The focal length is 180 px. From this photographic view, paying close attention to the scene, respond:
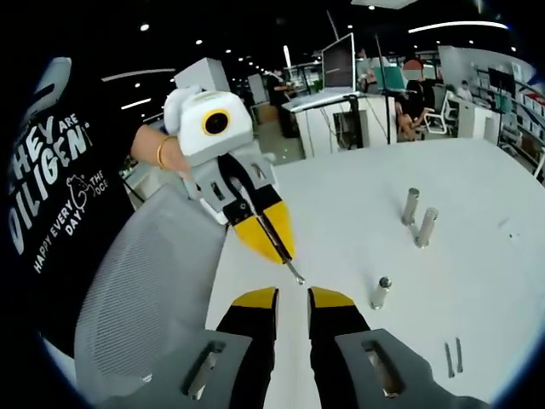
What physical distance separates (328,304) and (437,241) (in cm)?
26.3

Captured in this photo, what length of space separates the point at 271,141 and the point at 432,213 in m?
3.689

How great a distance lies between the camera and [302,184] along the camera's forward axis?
1.473ft

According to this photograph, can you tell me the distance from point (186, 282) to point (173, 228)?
0.346 feet

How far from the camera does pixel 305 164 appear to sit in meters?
0.540

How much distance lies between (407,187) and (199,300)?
49.3 cm

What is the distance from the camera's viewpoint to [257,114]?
4390 millimetres

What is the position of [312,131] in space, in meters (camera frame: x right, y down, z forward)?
(0.308, -0.838, 1.836)

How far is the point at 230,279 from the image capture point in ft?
0.898

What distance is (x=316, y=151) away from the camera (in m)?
1.966

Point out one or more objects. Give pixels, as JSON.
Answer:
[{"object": "cotter pin", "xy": [295, 273]}]

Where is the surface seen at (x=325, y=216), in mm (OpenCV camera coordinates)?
(79, 16, 337)

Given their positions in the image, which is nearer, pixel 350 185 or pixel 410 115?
pixel 350 185

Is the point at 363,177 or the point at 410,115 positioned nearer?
the point at 363,177

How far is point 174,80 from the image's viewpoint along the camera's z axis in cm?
295.5

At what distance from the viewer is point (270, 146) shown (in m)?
3.274

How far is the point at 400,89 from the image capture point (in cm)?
114.1

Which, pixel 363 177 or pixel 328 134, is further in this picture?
pixel 328 134
